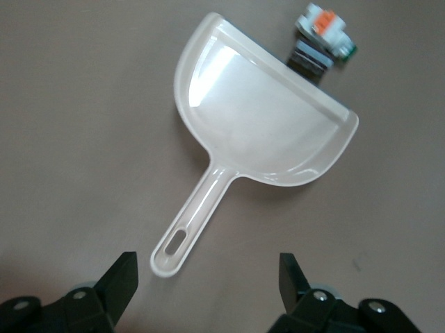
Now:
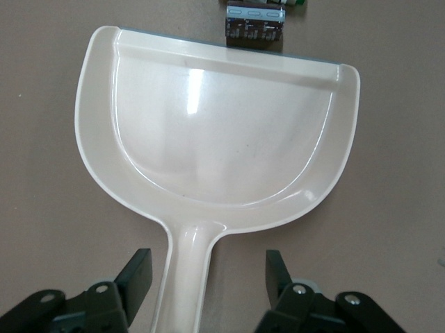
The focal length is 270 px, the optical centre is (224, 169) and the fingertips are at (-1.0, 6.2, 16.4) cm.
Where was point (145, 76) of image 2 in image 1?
[226, 58]
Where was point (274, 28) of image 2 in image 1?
[321, 68]
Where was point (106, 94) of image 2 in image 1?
[196, 57]
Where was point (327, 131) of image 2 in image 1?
[323, 149]
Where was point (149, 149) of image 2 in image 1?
[207, 106]
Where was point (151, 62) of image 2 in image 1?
[234, 50]
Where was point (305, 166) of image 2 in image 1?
[300, 163]
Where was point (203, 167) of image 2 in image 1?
[236, 135]
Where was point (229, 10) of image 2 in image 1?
[299, 43]
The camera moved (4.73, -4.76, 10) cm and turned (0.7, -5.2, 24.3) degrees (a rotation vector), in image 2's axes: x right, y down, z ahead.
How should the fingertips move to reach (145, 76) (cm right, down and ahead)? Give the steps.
Match in image 1: (226, 58)
Lens distortion: small
Corrected for the turn = (226, 58) rotated by (-0.7, 5.2, -24.3) degrees = (205, 66)
Disparity in x = 205 - 145 = 60 px
Pixels from centre = 205 - 224 = -19 px
Depth = (focal length * move right - pixels from centre * move ahead) / disparity = (270 * 4.73 - (-19) * 10) / 60 = (1277.1 - (-190)) / 60 = 1467.1 / 60 = 24.5 cm
Right of the camera = (x - centre x) * depth / focal length = (145 - 224) * 24.5 / 270 = -7.2 cm
Down from the camera = (y - centre y) * depth / focal length = (76 - 169) * 24.5 / 270 = -8.4 cm
From the fingertips = (right, down, depth) - fingertips = (-7.2, -8.4, 24.5) - (-1.0, 6.2, 16.4) = (-6.2, -14.6, 8.1) cm
Is that point where the fingertips would close? no
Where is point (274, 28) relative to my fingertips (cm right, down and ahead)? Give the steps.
Match in image 1: (321, 68)
Lens distortion: small
Corrected for the turn = (321, 68) rotated by (-0.7, 5.2, -24.3) degrees = (297, 32)
Disparity in x = 297 - 274 = 23 px
Pixels from centre = 297 - 224 = 73 px
Depth = (focal length * move right - pixels from centre * move ahead) / disparity = (270 * 4.73 - 73 * 10) / 23 = (1277.1 - 730) / 23 = 547.1 / 23 = 23.8 cm
Right of the camera = (x - centre x) * depth / focal length = (274 - 224) * 23.8 / 270 = 4.4 cm
Down from the camera = (y - centre y) * depth / focal length = (28 - 169) * 23.8 / 270 = -12.4 cm
From the fingertips = (right, down, depth) - fingertips = (4.4, -12.4, 23.8) - (-1.0, 6.2, 16.4) = (5.4, -18.6, 7.4) cm
Is that point where the fingertips would close? no
